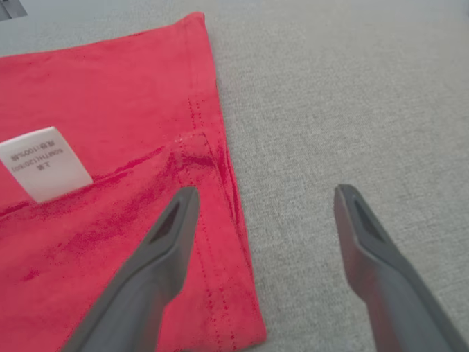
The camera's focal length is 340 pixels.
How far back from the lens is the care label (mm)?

It's roughly 141 mm from the lens.

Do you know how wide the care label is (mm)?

Roughly 26 mm.

